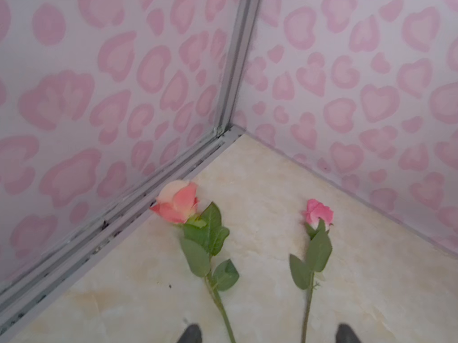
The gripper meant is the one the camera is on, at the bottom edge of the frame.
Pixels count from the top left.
The distance from the fingertips to the pink rosebud at x=317, y=211 is 445 millimeters.
Only counting the approach direction, the bloom at x=174, y=207 is forward of the fingertip plane by 305 millimeters.
Measured left/right from the fingertips, the bloom at x=174, y=207 sits 136 millimeters to the left.
